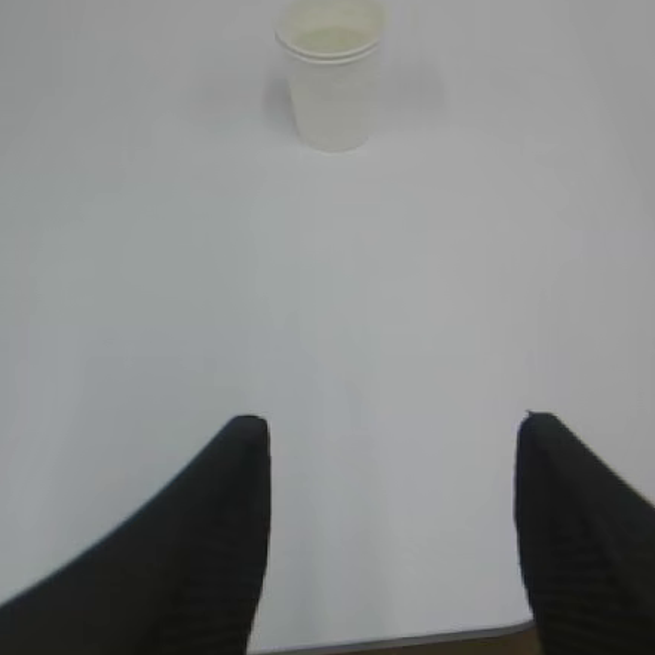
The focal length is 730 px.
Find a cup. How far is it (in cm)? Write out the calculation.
Location: (328, 33)
Edge pixels: (288, 72), (375, 72)
Apparent size = 375 - 288 = 87 px
Actual size ≈ 5.5 cm
Depth = focal length * actual size / apparent size = 730 * 5.5 / 87 = 46.1 cm
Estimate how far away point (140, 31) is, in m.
0.604
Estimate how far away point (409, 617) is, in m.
0.328
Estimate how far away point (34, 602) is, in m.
0.071
